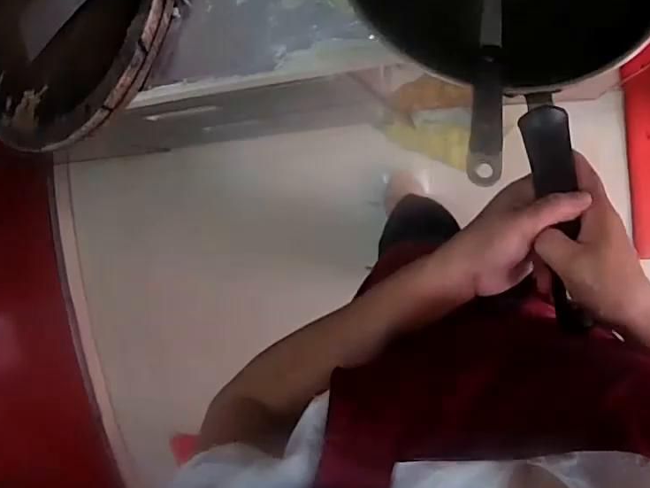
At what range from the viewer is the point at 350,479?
228 millimetres

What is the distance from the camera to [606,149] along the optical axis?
1.143 meters

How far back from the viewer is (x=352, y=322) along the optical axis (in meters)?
0.401

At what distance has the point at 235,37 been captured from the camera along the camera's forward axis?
58.2 cm

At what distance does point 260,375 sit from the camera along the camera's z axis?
40.2 centimetres

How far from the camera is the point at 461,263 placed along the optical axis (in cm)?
38.4

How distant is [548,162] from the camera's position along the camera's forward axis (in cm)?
39.2
